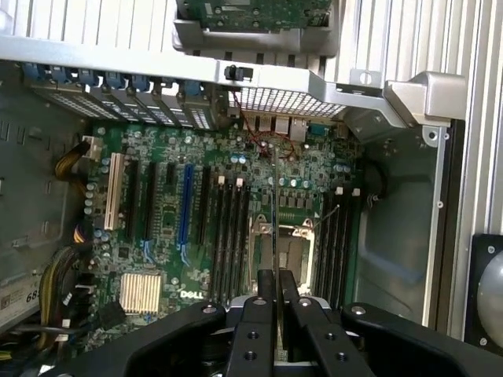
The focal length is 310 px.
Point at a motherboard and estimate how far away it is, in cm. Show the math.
Position in the image: (178, 199)
Opposite edges: (92, 235), (354, 236)
Span in the image = sqrt((354 - 92)^2 + (236 - 235)^2) = 262 px
Actual span: about 30.8 cm
Depth = focal length * actual span / span in the image = 310 * 30.8 / 262 = 36.4 cm
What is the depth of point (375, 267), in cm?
33.0
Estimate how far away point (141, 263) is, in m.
0.360
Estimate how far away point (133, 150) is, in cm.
35.9
